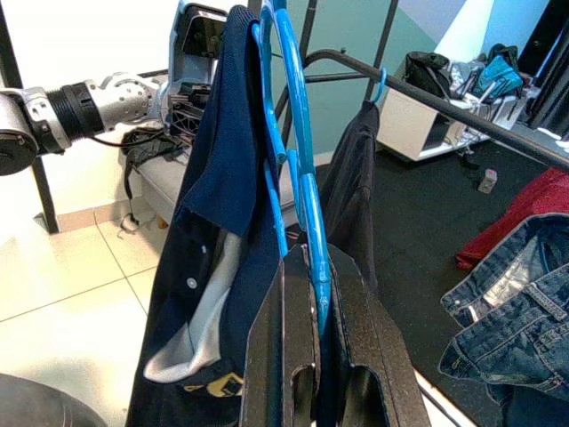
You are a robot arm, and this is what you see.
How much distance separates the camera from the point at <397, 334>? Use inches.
2.8 in.

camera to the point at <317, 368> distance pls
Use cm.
6.4 cm.

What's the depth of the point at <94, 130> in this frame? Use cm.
35.7 cm.

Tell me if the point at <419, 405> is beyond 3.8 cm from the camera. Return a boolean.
True

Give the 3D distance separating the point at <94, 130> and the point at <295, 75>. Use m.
0.329 m.

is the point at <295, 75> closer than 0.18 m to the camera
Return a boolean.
True

